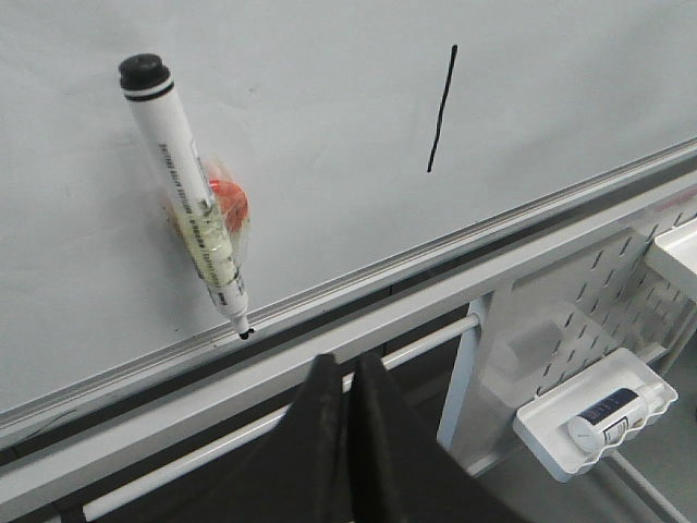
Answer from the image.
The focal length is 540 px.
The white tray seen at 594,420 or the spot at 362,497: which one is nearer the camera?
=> the spot at 362,497
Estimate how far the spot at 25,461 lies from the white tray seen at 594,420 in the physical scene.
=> around 55.2cm
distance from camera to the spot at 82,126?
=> around 16.7cm
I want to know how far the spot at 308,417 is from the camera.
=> around 8.5cm
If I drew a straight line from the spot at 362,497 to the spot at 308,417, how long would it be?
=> around 1.7cm
